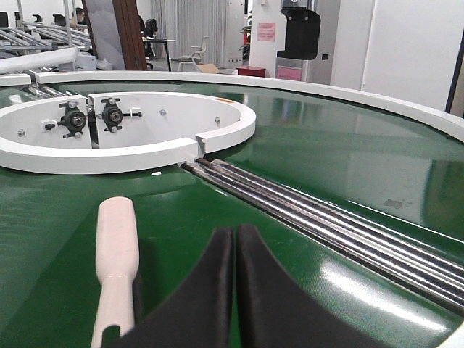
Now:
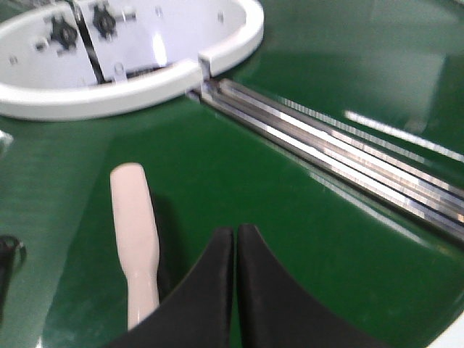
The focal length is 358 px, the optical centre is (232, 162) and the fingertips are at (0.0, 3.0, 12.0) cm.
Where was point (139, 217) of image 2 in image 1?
[123, 233]
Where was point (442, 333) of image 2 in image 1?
out of view
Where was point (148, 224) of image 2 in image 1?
[131, 240]
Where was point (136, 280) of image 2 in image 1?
[112, 281]
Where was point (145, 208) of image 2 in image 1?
[130, 228]
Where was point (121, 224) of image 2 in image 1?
[103, 238]
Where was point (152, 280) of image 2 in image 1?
[128, 282]
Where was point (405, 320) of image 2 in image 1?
out of view
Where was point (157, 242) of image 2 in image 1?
[138, 259]
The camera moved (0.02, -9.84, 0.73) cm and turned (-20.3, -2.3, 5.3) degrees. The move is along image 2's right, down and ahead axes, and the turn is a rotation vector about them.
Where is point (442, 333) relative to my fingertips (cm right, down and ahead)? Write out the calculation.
In image 1: out of view, so can't triangulate
Estimated depth ≈ 28.6 cm
Right of the camera ≈ 16.6 cm
Down from the camera ≈ 13.5 cm
Offset = (right, down, depth) - fingertips = (16.6, 13.5, 28.6) - (0.0, 3.0, 12.0) = (16.6, 10.5, 16.6) cm
Between the fingers? no
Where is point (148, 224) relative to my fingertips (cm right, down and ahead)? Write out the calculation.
In image 1: (131, 240)
Lens distortion: small
Corrected for the turn = (131, 240) rotated by (20.3, 2.3, -5.3) degrees = (150, 120)
Shift in y = 120 - 224 = -104 px
Pixels from centre = 120 - 162 = -42 px
Depth = (focal length * move down - pixels from centre * move ahead) / shift = (358 * (-9.84) - (-42) * 0.73) / (-104) = (-3522.72 - (-30.66)) / (-104) = -3492.06 / (-104) = 33.6 cm
Right of the camera = (x - centre x) * depth / focal length = (148 - 232) * 33.6 / 358 = -7.9 cm
Down from the camera = (y - centre y) * depth / focal length = (224 - 162) * 33.6 / 358 = 5.8 cm
Offset = (right, down, depth) - fingertips = (-7.9, 5.8, 33.6) - (0.0, 3.0, 12.0) = (-7.9, 2.8, 21.6) cm
Between the fingers? no
